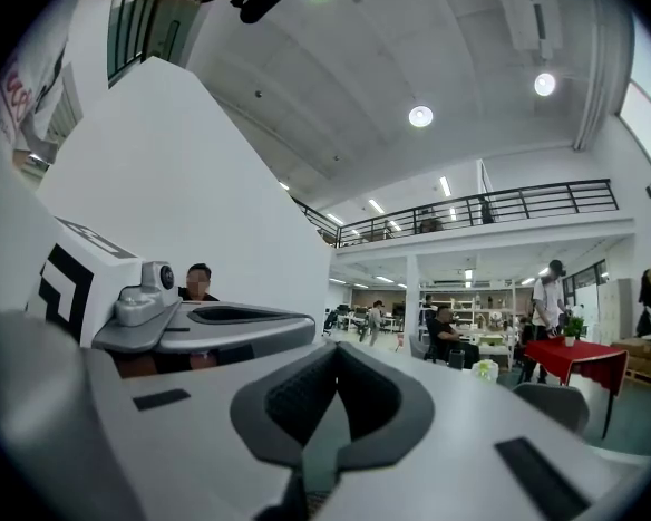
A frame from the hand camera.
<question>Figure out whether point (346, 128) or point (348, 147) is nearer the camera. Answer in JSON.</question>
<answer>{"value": "point (346, 128)"}</answer>
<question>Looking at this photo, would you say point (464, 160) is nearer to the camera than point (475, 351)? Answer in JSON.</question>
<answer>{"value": false}</answer>
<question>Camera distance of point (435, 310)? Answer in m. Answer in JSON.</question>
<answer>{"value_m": 2.57}</answer>
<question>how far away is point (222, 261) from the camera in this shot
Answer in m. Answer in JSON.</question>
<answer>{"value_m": 1.64}</answer>
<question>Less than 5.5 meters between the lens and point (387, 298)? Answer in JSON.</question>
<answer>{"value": false}</answer>
